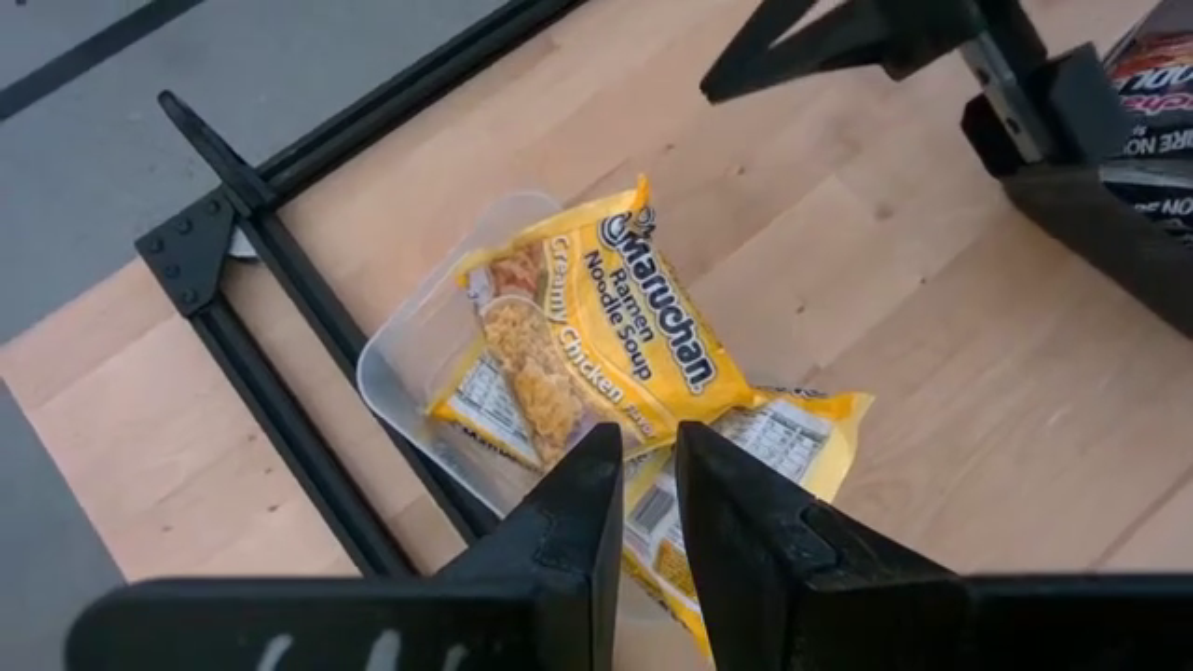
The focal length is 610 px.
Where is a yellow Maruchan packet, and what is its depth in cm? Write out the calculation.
Location: (610, 355)
Edge pixels: (549, 218), (656, 446)
Apparent size = √((656 − 549)² + (446 − 218)²) = 252 px
Actual size ≈ 12.5 cm
Distance = focal length × actual size / apparent size = 610 × 12.5 / 252 = 30.3 cm
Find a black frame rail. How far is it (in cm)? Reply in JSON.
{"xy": [183, 245], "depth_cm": 36.4}
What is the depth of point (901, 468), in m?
0.368
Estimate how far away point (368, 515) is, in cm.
34.3
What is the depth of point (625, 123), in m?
0.409
